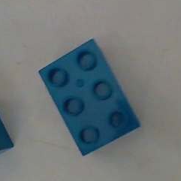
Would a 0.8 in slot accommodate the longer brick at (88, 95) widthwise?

nope

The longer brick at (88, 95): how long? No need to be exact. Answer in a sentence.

From one end to the other, the longer brick at (88, 95) is roughly 2 in.

